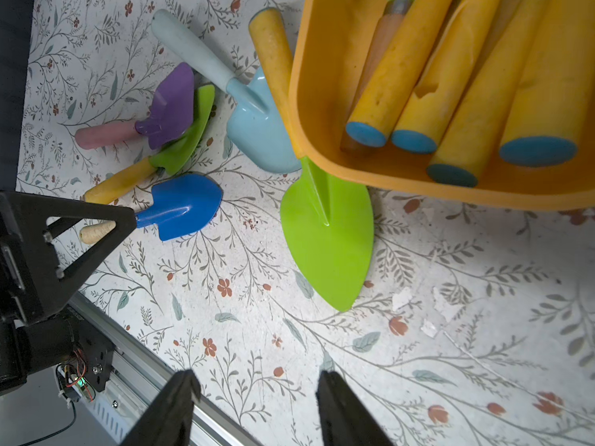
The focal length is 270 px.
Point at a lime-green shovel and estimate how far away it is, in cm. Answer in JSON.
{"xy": [327, 210], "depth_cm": 21.6}
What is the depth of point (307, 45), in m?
0.158
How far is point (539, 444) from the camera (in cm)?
15.6
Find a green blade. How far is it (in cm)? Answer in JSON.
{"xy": [173, 156], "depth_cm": 29.4}
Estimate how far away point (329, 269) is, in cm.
21.1
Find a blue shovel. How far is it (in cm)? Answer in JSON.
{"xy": [187, 197], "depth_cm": 28.3}
